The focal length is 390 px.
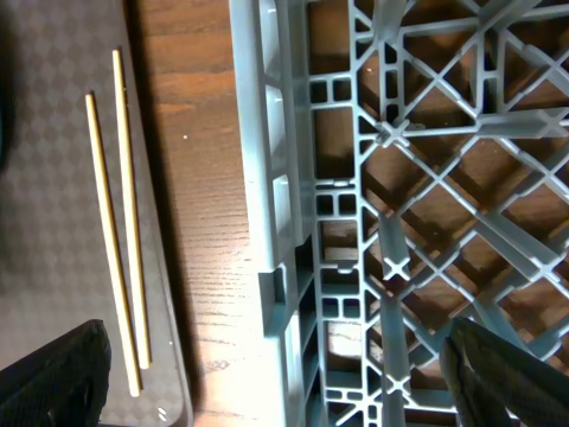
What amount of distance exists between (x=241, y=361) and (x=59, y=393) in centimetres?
23.0

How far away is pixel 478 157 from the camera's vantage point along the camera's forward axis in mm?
225

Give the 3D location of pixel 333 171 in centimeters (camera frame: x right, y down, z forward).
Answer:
(3.1, -2.6, 24.3)

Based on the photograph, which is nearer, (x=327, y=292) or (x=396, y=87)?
(x=396, y=87)

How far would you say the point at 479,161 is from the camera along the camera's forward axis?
0.226 metres

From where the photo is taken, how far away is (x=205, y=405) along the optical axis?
1.004 feet

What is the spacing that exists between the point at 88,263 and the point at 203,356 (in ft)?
0.382

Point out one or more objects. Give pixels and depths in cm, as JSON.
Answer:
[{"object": "grey dishwasher rack", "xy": [286, 178], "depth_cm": 18.1}]

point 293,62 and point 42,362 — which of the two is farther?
point 293,62

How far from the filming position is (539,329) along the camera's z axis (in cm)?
23.9

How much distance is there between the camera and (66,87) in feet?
0.885

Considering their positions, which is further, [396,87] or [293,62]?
[396,87]

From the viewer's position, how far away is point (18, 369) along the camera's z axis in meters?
0.066

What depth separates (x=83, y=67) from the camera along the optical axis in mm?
264

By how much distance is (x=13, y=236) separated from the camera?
1.013 ft

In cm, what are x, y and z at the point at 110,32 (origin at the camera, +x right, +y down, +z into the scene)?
(-11.8, -12.3, 25.4)

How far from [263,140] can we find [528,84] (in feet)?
0.479

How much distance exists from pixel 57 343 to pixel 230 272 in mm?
201
